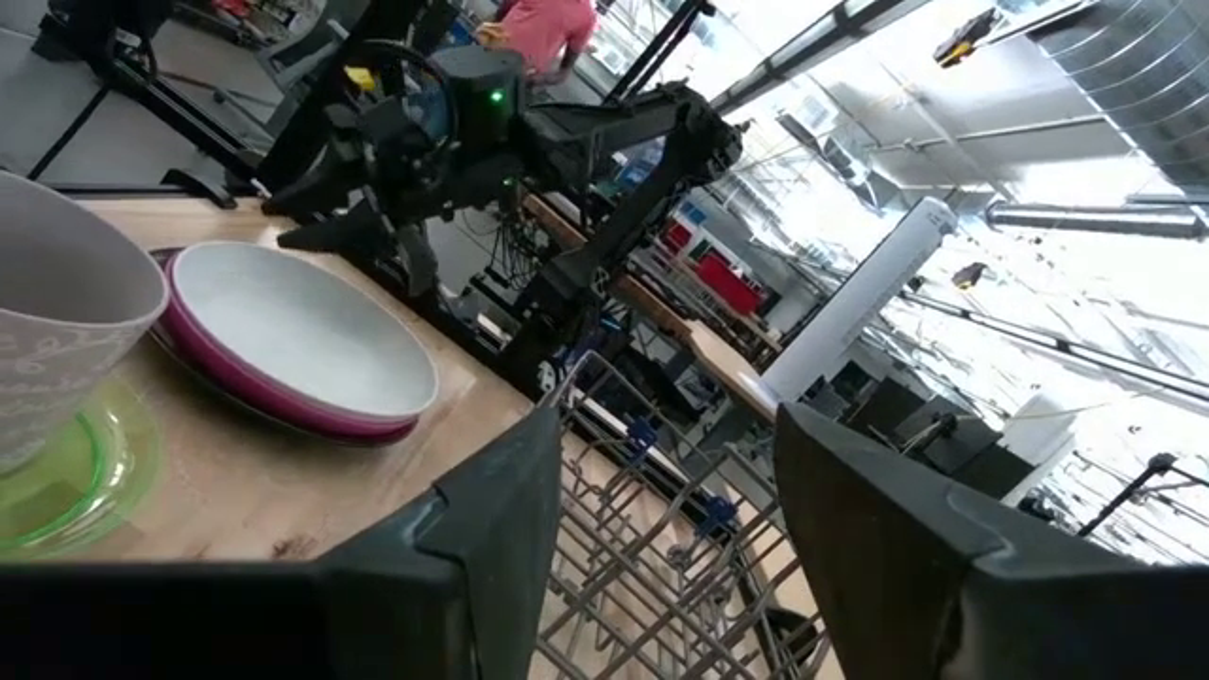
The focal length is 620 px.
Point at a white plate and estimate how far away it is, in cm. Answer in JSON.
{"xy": [299, 327], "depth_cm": 49.0}
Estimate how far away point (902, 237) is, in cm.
236.3
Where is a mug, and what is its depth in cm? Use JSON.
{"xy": [82, 280], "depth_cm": 27.2}
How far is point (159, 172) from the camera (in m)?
0.615
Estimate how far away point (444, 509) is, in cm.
6.9
